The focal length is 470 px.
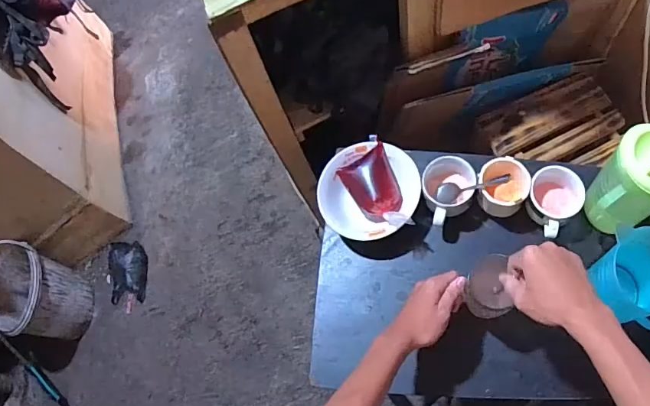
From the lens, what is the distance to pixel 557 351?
0.61m

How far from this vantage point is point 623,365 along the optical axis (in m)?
0.36

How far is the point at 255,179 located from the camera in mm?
1636

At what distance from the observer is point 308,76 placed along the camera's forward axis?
850 millimetres

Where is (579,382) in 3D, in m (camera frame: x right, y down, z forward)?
(0.367, 0.267, 0.584)

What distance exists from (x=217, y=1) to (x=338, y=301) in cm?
47.9

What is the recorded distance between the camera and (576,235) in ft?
2.24

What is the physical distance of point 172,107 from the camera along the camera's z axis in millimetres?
1877

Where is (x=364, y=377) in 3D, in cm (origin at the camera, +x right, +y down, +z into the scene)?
(3.6, 18.1, 47.0)

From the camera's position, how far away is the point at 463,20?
0.76m

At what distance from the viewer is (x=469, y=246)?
0.70m

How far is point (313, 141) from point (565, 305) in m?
0.61

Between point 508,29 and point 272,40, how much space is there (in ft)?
1.49

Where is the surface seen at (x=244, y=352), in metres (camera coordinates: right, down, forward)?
(-0.271, 0.449, 1.416)

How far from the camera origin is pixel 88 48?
171.4cm

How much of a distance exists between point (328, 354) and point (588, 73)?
2.584 feet
